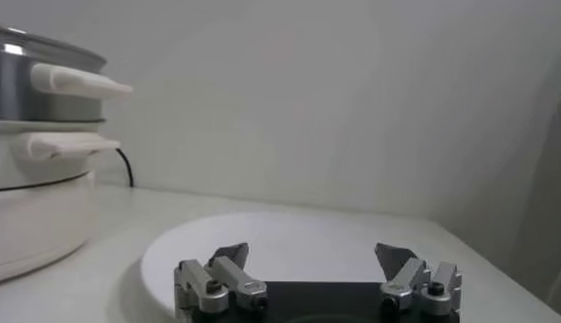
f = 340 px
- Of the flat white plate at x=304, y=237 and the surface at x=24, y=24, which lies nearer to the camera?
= flat white plate at x=304, y=237
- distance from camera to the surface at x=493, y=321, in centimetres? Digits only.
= 32.5
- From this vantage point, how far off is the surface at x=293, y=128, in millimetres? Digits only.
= 682
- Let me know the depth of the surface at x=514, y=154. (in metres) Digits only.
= 0.684
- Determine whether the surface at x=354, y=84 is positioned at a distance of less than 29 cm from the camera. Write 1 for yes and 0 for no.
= 0
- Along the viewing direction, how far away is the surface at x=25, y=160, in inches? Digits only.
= 11.9
